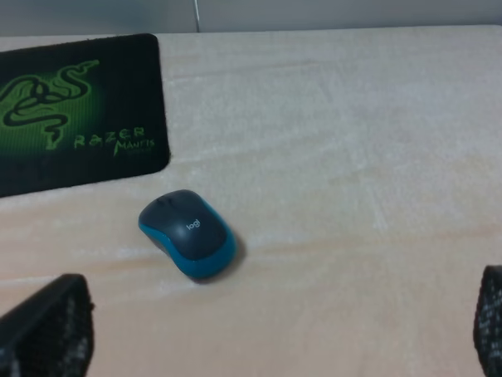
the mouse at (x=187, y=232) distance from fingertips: 28.3 centimetres
